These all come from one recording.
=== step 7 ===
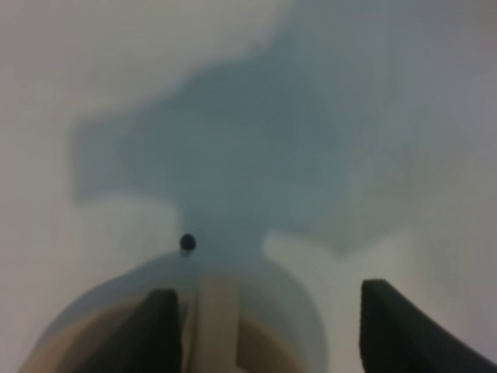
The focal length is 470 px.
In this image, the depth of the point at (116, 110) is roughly 16.1 centimeters.
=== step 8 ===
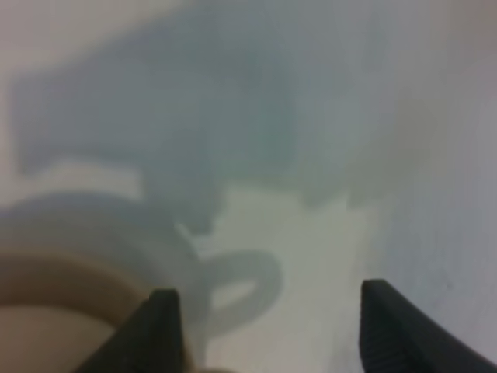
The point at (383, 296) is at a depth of 10.6 centimeters.
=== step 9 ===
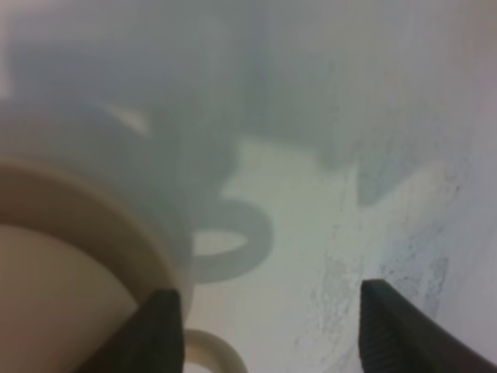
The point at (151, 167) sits 14.3 centimeters from the camera.
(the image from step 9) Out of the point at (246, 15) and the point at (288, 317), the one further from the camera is the point at (288, 317).
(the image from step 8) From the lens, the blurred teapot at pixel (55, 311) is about 15.8 centimeters away.
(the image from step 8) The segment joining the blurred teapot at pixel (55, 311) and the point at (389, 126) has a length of 12.8 centimeters.
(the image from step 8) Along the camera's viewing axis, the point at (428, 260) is 17.3 centimeters out.
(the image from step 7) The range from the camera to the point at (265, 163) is 16.8 centimeters.
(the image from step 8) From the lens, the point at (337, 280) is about 16.9 centimeters away.
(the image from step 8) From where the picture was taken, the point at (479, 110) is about 15.9 centimeters away.
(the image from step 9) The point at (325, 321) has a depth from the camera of 16.9 centimeters.
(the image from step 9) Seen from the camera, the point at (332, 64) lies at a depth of 13.5 centimeters.
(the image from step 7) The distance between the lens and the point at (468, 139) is 16.9 centimeters.
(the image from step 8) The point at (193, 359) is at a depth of 16.9 centimeters.
